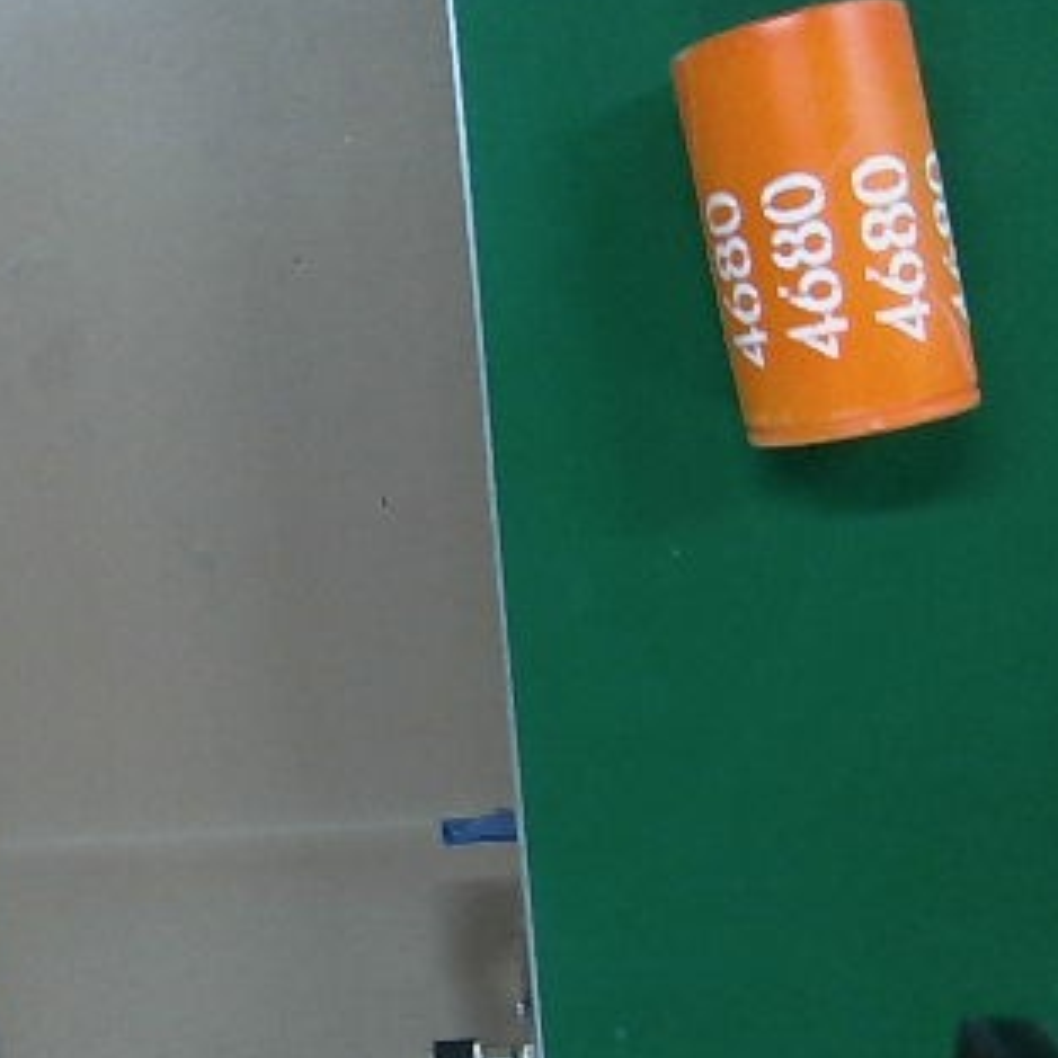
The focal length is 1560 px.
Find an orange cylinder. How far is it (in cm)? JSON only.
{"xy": [806, 123], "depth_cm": 30.1}
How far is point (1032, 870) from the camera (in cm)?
34.3
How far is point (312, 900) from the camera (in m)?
0.43
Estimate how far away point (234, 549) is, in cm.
42.1
